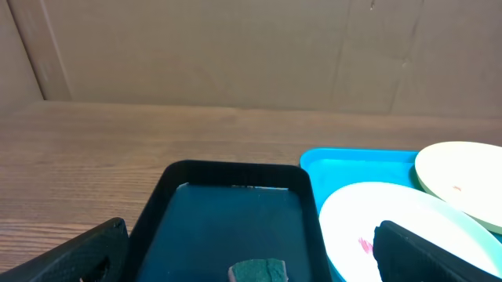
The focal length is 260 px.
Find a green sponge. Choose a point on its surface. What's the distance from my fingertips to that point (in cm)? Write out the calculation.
Where the fingertips would meet: at (249, 231), depth ≈ 9.5 cm
Green sponge: at (253, 270), depth ≈ 22.7 cm
Forward = object depth − fingertip depth = 22.7 − 9.5 = 13.2 cm
Right of the fingertips ≈ 0.2 cm
Down from the fingertips ≈ 8.2 cm
Total distance = √(forward² + right² + down²) = √(13.2² + 0.2² + 8.2²) = 15.5 cm
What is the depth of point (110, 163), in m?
0.408
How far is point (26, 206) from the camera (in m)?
0.324
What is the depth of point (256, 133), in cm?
50.6
